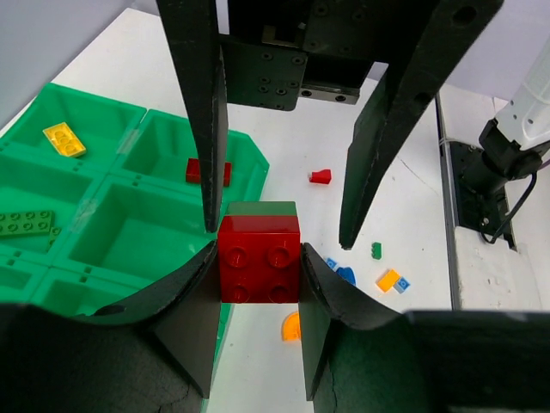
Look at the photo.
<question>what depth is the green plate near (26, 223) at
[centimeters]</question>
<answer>40.9</answer>
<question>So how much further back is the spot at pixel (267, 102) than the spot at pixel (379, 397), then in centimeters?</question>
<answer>14.3</answer>
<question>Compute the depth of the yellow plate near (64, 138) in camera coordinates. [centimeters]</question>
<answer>47.8</answer>
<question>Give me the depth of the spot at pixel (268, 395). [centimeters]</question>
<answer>36.8</answer>
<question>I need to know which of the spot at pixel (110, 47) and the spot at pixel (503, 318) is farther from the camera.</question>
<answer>spot at pixel (110, 47)</answer>
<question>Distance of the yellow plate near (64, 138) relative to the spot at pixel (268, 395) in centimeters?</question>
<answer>43.9</answer>
